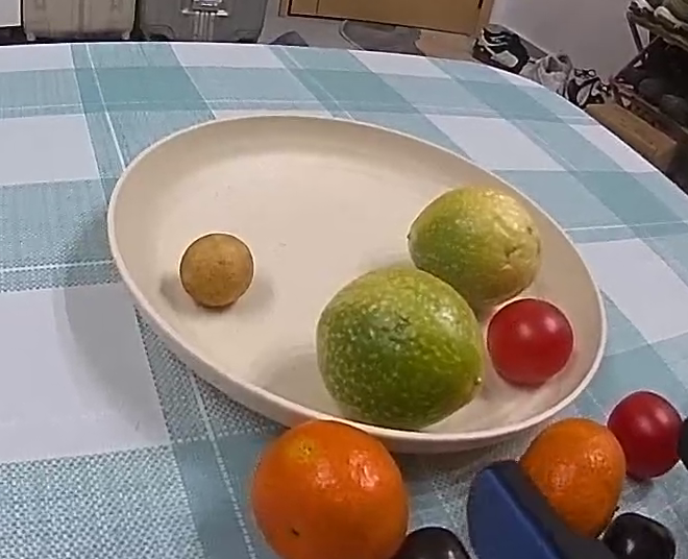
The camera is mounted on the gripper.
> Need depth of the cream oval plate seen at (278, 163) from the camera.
31.0 cm
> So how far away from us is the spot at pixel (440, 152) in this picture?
32.4 cm
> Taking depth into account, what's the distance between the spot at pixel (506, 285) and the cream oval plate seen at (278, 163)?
13.1 cm
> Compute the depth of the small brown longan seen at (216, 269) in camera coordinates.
21.5 cm
